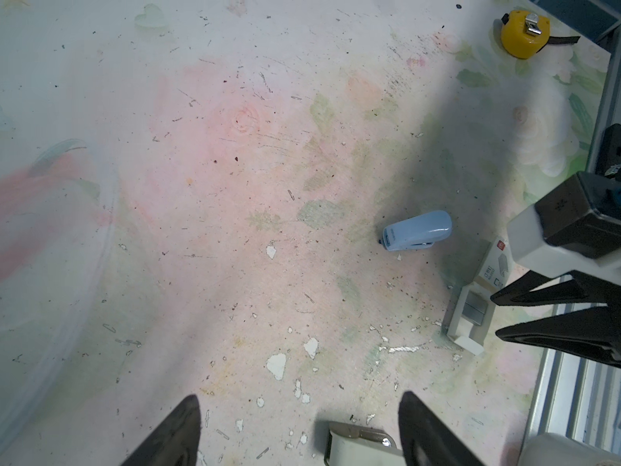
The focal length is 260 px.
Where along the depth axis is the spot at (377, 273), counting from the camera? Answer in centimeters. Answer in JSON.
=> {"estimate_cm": 27}
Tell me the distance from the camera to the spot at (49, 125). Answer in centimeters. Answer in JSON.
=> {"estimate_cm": 25}
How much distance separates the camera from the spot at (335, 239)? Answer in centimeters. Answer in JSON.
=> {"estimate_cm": 28}
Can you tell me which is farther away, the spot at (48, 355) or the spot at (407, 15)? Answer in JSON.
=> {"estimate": "spot at (407, 15)"}
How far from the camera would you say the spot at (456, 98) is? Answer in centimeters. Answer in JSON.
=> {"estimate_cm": 37}
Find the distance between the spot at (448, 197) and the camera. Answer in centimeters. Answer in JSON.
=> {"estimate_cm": 32}
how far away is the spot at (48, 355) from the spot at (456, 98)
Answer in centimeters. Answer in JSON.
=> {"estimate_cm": 51}
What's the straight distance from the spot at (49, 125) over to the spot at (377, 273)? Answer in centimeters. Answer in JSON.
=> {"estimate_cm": 36}
